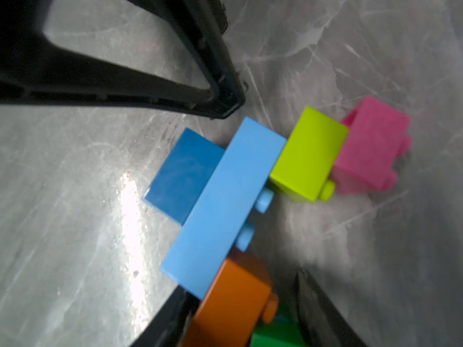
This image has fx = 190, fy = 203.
in-plane offset from the tool axis to the long light-blue brick near (223, 207) (cm) ... left by 1 and up by 4
depth of the long light-blue brick near (223, 207) (cm) ... 7
